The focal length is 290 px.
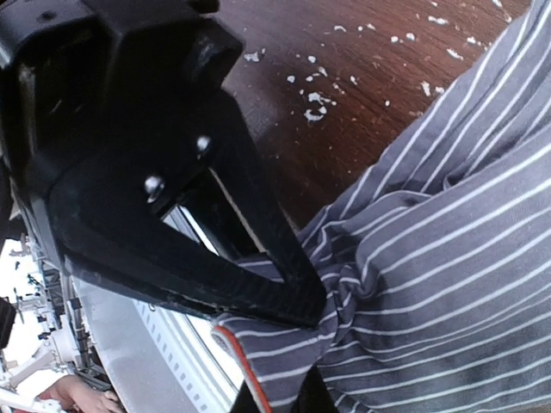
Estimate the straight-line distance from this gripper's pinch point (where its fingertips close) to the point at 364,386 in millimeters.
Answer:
40

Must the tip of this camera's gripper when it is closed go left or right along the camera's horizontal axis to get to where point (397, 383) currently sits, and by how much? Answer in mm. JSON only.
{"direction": "right", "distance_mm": 46}

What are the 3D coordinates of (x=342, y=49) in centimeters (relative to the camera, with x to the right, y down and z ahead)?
(2.5, -6.1, 10.3)

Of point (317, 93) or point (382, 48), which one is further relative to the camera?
point (317, 93)

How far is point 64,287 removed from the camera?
62.7cm

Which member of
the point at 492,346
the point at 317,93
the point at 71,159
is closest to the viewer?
the point at 71,159

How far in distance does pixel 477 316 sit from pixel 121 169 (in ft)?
0.366

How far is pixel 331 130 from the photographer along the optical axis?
4.39 inches

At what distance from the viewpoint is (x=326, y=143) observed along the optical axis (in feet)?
0.372

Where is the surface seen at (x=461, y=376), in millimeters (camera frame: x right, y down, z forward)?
(69, 65, 83)

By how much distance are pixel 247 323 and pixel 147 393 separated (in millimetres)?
365

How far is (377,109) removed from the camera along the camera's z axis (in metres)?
0.098

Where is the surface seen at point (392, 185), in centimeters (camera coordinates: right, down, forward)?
(3.8, -0.6, 9.3)

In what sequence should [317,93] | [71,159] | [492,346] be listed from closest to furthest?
[71,159] < [492,346] < [317,93]

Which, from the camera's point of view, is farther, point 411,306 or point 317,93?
point 317,93

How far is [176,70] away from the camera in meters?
0.073

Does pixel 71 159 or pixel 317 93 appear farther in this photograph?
pixel 317 93

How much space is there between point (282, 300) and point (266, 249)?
0.054 ft

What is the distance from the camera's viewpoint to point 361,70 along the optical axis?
0.100m

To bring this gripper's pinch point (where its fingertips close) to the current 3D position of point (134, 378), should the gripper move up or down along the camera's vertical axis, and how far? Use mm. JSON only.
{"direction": "down", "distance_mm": 199}

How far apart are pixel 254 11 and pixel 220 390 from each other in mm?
248

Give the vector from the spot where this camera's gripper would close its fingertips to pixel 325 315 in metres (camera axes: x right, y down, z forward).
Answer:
(0.014, -0.017, 0.002)

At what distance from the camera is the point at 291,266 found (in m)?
0.087

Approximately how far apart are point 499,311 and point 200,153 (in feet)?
0.350

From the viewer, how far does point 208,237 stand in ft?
0.361

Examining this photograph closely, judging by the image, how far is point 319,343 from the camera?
8.8cm

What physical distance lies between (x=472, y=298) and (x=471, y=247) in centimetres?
1.8
